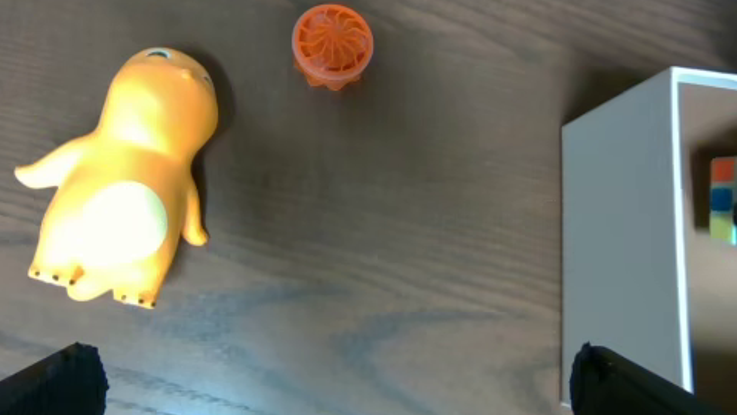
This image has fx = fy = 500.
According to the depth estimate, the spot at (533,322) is 333 mm from the camera.
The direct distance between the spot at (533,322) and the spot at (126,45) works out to 319 mm.
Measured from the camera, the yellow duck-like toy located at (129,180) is 237 mm away.
